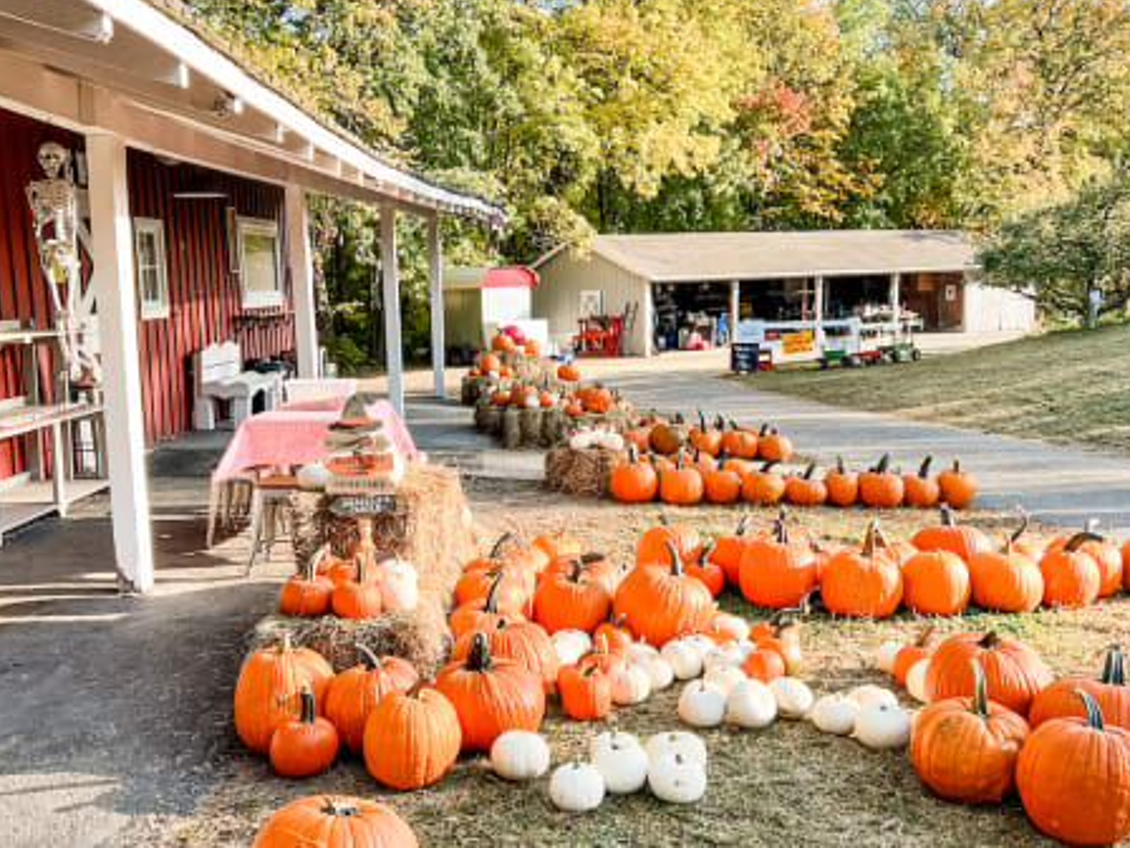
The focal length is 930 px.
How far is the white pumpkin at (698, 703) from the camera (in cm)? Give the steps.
Edge pixels: (677, 703), (726, 703)
True size ≈ 18.2 cm
Apparent size = 726 - 677 = 49 px
Distance = focal length × true size / apparent size = 930 × 18.2 / 49 = 345.4 cm
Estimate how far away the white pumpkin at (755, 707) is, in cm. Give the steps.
Edge pixels: (725, 704), (777, 704)
True size ≈ 19.1 cm
Apparent size = 777 - 725 = 52 px
Distance = focal length × true size / apparent size = 930 × 19.1 / 52 = 341.6 cm
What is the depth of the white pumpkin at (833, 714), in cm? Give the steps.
Edge pixels: (808, 714), (857, 714)
True size ≈ 17.8 cm
Apparent size = 857 - 808 = 49 px
Distance = focal length × true size / apparent size = 930 × 17.8 / 49 = 337.8 cm
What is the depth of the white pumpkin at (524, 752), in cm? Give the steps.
Edge pixels: (489, 755), (551, 755)
True size ≈ 20.5 cm
Apparent size = 551 - 489 = 62 px
Distance = focal length × true size / apparent size = 930 × 20.5 / 62 = 307.5 cm
